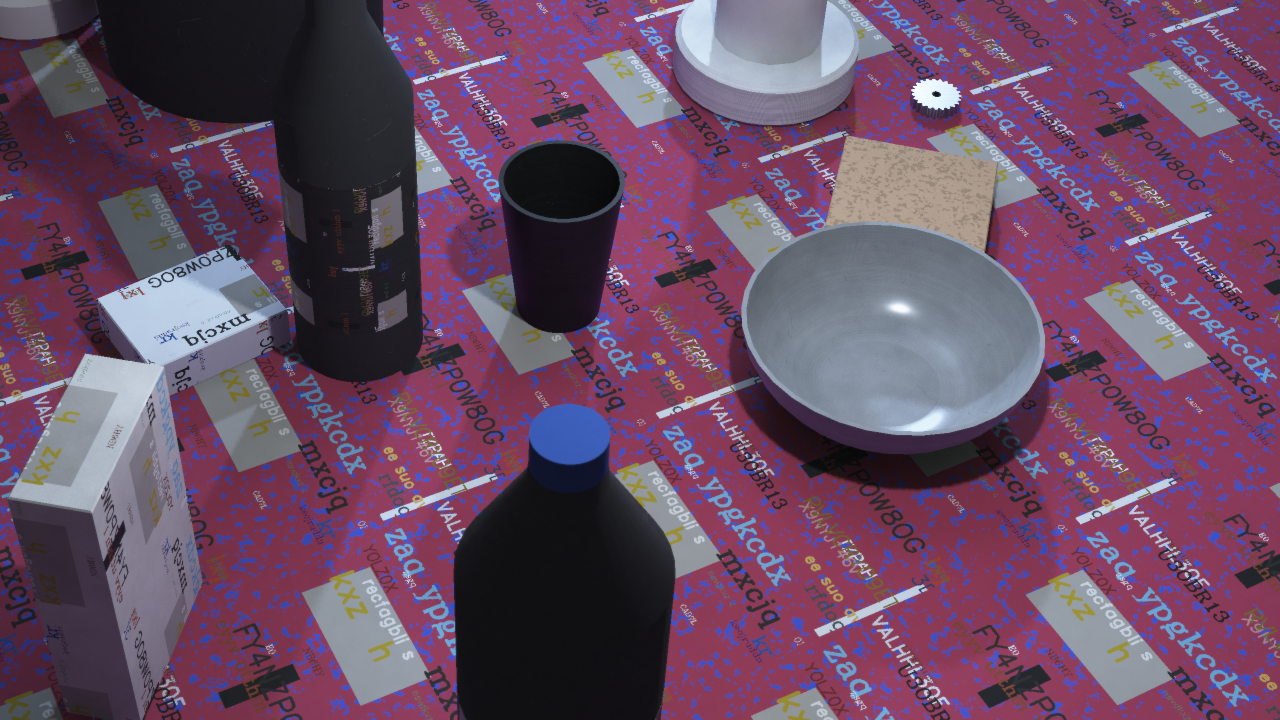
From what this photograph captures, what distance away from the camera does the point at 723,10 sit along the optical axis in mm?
1331

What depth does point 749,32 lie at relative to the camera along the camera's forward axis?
51.99 inches

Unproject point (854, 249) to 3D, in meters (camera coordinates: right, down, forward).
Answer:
(0.132, -0.068, 1.201)

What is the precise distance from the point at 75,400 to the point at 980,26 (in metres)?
0.786

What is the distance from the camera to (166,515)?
966 millimetres

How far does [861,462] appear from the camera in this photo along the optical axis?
1.131 meters

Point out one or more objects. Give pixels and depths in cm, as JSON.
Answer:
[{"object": "gear", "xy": [935, 99], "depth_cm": 136.1}]

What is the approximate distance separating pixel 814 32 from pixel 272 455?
0.485 meters

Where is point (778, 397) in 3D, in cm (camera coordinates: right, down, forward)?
(7.9, 2.1, 110.4)

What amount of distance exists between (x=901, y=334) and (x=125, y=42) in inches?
21.67

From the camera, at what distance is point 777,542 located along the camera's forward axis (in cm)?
108.6

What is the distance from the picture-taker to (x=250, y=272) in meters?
1.177

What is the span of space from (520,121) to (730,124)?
0.145m

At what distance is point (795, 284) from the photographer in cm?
119.0

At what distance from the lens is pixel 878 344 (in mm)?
1194

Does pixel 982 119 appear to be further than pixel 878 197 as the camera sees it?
Yes

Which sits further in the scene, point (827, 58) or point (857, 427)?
point (827, 58)

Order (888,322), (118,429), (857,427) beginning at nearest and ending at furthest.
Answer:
1. (118,429)
2. (857,427)
3. (888,322)
